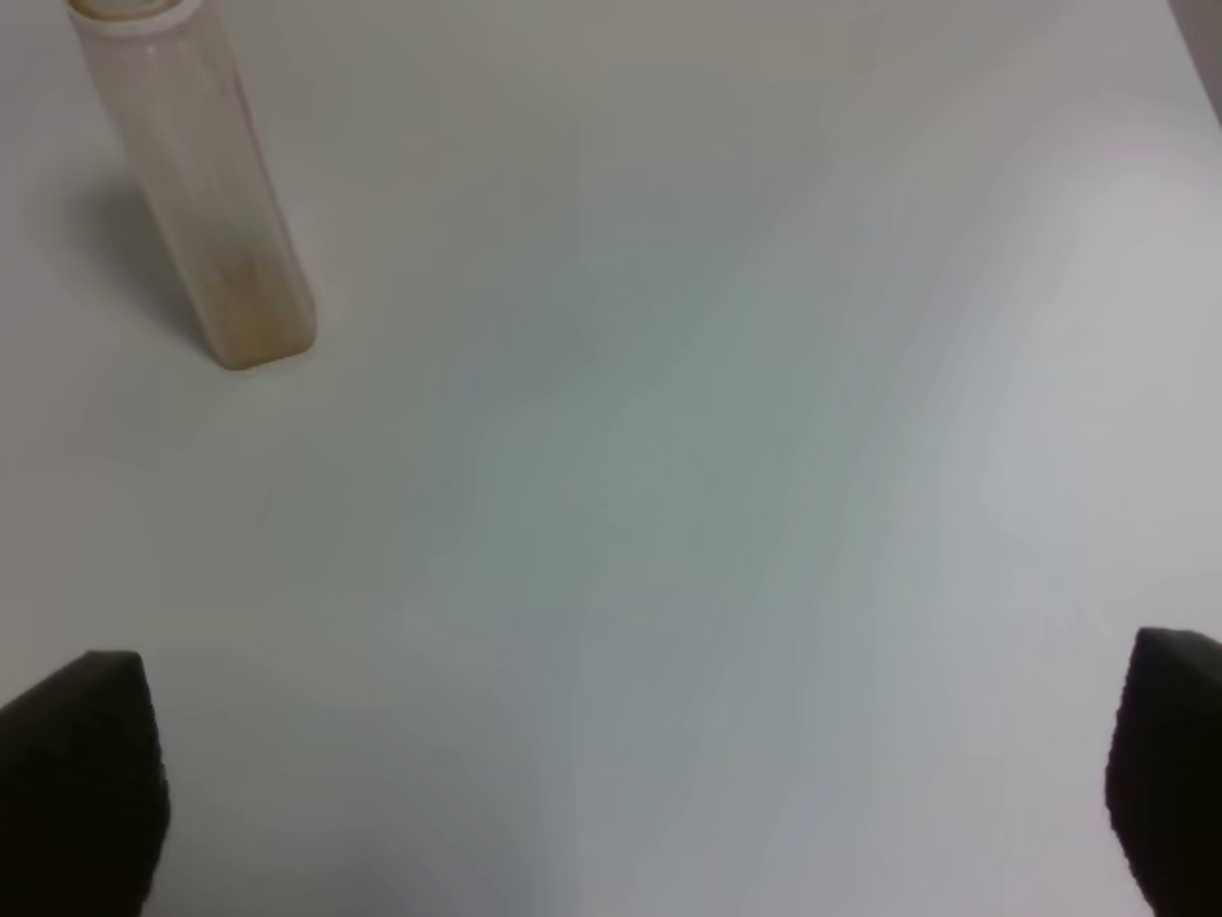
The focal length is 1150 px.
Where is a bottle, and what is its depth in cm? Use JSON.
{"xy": [159, 56], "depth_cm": 35.3}
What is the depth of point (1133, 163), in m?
0.510
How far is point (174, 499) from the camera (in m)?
0.404
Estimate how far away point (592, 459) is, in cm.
41.3
